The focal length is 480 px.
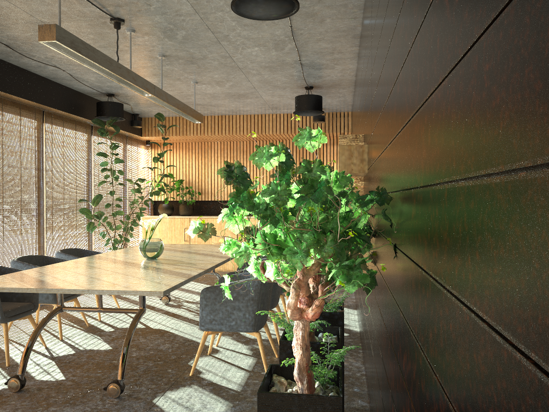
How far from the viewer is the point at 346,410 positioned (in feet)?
12.1

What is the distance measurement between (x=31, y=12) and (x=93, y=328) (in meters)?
3.75

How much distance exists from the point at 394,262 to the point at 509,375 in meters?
1.36

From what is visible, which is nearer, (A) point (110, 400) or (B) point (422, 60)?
(B) point (422, 60)

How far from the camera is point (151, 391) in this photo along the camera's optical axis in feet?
13.3

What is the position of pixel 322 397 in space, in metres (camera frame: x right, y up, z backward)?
(0.18, -0.72, -1.79)

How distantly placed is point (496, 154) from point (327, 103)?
8.69 metres

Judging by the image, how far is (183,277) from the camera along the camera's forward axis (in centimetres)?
432

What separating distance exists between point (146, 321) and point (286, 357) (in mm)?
4380

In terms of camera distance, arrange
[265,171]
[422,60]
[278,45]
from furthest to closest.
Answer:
[265,171]
[278,45]
[422,60]

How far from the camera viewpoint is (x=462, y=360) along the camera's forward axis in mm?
851

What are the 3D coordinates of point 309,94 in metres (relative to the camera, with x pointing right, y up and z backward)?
(0.56, 1.78, -7.61)

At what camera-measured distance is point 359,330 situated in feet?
19.1

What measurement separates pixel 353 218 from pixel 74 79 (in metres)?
6.40

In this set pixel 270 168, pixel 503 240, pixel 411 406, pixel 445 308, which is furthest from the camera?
pixel 270 168

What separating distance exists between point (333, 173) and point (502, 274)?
134 centimetres

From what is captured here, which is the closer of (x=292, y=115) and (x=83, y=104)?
(x=83, y=104)

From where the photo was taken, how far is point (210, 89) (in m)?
7.96

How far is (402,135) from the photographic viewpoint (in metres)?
1.70

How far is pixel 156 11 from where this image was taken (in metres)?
4.69

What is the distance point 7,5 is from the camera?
4530 millimetres

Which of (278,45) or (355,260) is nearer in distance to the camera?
(355,260)

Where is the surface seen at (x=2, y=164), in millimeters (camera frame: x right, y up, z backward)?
(-3784, 578, -6613)
